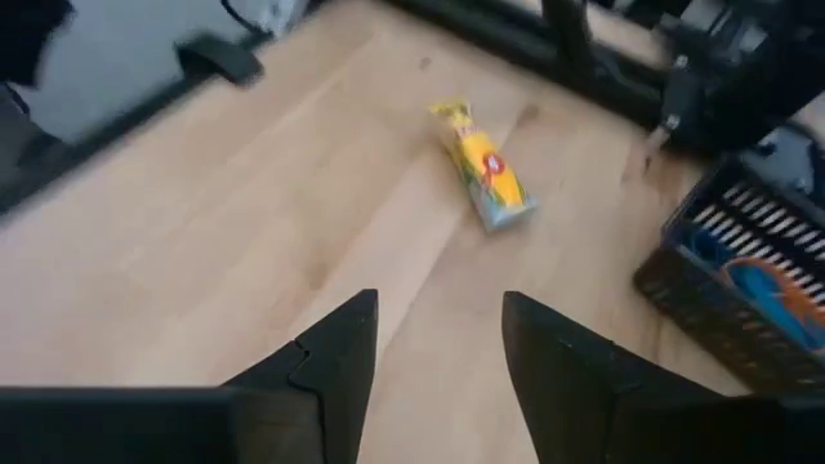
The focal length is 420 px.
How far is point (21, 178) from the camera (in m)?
0.22
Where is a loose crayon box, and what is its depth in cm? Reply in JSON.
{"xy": [481, 182], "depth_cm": 25.9}
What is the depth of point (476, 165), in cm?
26.0
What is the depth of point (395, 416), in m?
0.19
